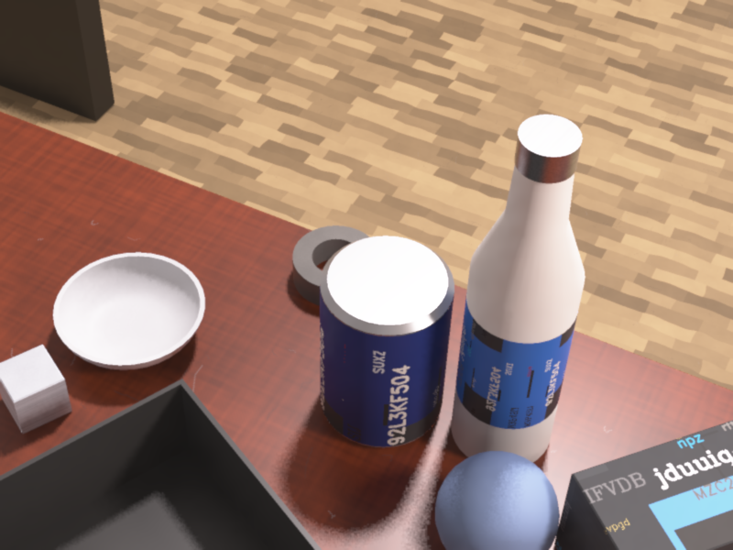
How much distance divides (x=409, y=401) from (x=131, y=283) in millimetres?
216

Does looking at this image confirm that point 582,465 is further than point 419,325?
Yes

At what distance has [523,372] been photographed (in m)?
0.683

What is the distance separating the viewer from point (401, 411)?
730 millimetres

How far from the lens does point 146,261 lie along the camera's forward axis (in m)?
0.828

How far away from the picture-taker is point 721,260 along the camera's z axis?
1.818 m

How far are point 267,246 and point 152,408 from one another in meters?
0.195

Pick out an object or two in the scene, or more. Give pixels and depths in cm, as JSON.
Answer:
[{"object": "can", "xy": [384, 339], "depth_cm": 68.2}, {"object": "bottle", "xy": [521, 302], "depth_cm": 64.6}]

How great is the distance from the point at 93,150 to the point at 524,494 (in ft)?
1.438

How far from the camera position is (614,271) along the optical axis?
1798 mm

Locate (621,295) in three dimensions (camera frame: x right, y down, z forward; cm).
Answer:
(35.2, 2.8, 176.7)

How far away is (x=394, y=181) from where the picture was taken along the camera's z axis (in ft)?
6.283

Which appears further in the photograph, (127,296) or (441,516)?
(127,296)

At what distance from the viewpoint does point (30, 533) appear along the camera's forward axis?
2.319 feet

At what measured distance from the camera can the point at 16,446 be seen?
29.64 inches

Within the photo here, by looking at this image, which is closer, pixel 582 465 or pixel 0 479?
pixel 0 479

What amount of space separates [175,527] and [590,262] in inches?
46.62

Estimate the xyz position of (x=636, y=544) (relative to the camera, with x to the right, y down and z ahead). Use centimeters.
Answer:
(13.4, 13.4, 63.7)
